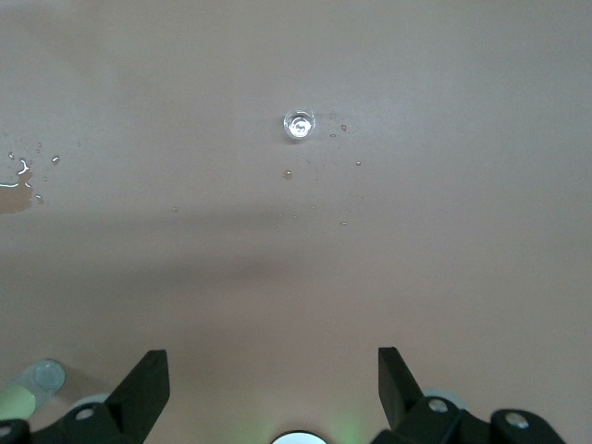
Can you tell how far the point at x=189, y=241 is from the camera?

I'd estimate 26.5 inches.

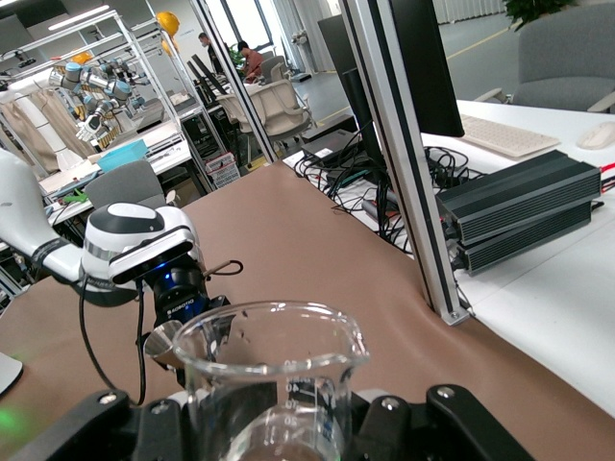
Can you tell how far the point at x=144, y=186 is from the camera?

I'd estimate 92.3 inches.

